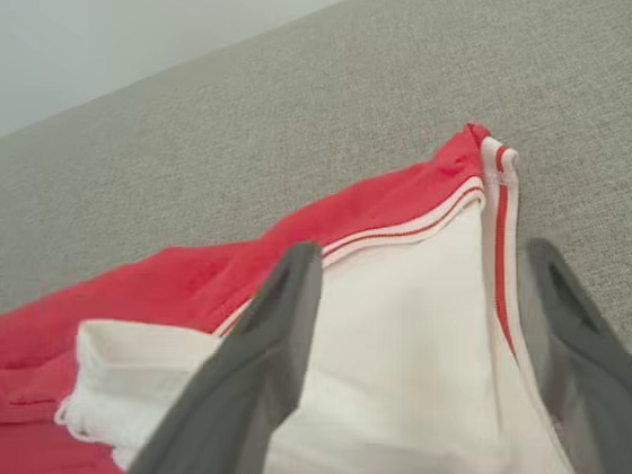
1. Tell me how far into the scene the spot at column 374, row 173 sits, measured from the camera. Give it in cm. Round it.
25 cm
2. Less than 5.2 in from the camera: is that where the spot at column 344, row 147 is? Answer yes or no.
no
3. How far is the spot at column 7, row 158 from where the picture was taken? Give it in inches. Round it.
17 in
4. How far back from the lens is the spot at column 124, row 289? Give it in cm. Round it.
27 cm
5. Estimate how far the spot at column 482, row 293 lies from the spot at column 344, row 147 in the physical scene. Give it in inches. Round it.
5 in
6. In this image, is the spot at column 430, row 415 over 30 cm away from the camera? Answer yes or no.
no
